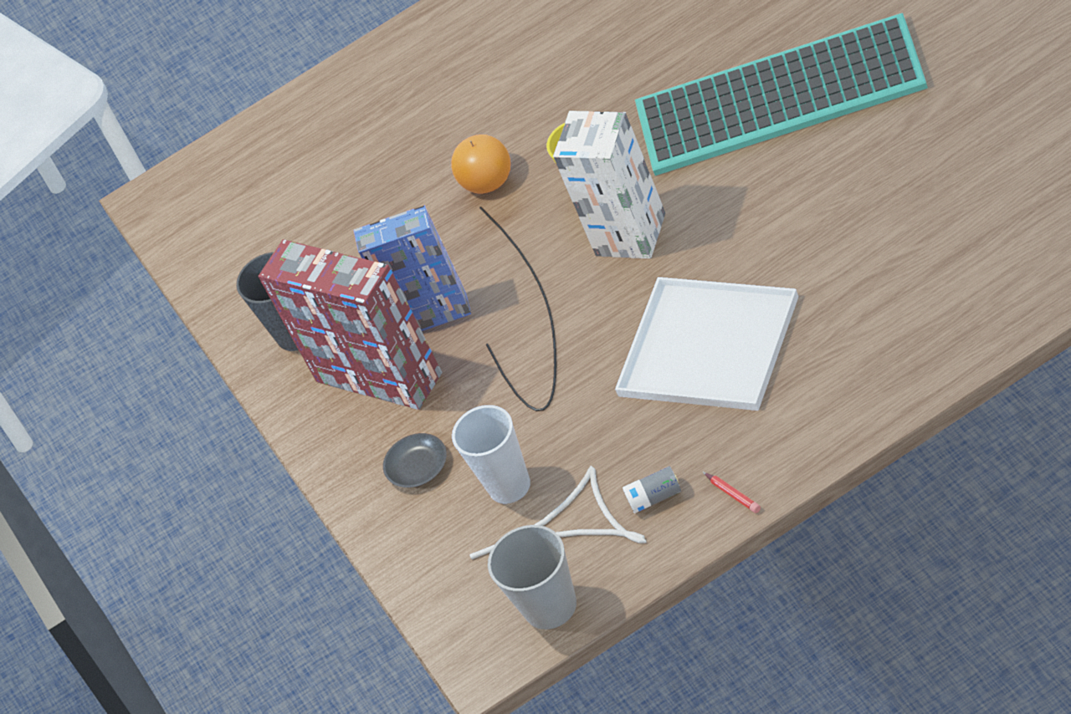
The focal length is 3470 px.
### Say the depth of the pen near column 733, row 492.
13.2 feet

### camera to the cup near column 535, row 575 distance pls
13.1 feet

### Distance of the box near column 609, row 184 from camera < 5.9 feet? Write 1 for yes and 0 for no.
0

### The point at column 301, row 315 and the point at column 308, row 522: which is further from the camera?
the point at column 308, row 522

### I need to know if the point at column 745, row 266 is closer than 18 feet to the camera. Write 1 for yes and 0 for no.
1

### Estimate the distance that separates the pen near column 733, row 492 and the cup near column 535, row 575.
0.8 feet

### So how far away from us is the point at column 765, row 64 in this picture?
14.5 feet

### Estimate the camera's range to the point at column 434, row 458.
13.7 feet

